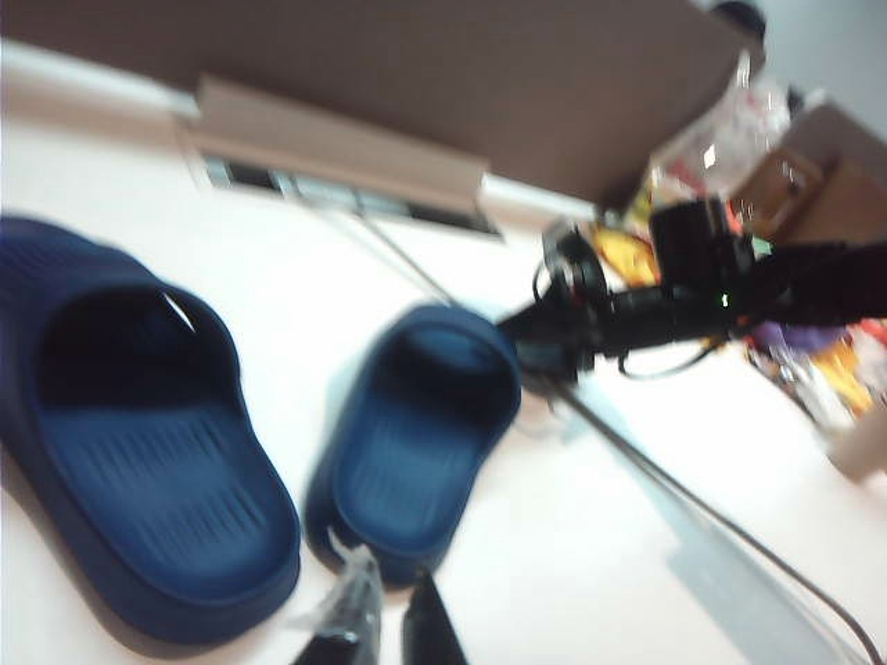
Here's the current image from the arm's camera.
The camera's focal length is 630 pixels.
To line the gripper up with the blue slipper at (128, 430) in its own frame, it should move 14.9 cm left and 10.8 cm down.
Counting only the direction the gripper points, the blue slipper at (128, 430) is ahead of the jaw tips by 17.7 cm.
